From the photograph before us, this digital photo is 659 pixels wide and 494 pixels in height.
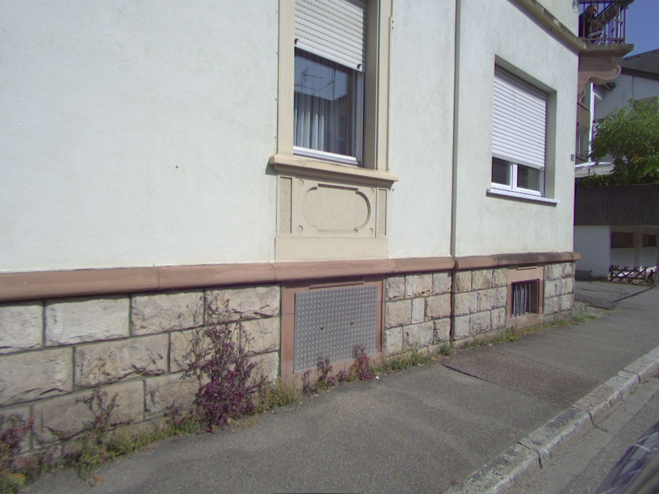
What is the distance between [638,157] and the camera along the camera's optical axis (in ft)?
45.5

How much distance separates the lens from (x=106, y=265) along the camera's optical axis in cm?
251

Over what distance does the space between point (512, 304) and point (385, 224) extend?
276 cm

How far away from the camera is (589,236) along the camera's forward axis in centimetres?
1499

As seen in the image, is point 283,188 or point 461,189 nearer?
point 283,188

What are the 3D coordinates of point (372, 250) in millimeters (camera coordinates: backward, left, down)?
(-4062, -425, 35)

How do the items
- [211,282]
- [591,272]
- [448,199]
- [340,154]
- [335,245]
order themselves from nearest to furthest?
[211,282] < [335,245] < [340,154] < [448,199] < [591,272]

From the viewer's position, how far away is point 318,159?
3891 millimetres

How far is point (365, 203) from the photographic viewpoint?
13.2 feet

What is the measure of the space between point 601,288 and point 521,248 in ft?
27.2

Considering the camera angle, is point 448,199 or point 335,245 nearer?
point 335,245

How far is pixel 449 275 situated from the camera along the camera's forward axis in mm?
4833

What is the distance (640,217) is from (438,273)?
1283cm

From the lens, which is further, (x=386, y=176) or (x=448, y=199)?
(x=448, y=199)

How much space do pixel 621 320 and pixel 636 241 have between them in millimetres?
12953

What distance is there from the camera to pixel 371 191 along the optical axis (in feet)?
13.3

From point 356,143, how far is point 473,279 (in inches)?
88.7

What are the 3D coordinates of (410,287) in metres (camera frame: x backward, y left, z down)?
(-4.36, -0.85, 0.42)

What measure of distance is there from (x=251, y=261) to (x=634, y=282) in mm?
15382

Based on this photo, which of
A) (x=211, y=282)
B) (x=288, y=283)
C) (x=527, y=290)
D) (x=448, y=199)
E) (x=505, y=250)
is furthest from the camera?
(x=527, y=290)

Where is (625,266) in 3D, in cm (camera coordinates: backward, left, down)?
(-1654, -1171, 76)

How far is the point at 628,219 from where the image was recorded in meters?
14.1

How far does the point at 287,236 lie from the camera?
11.1 feet
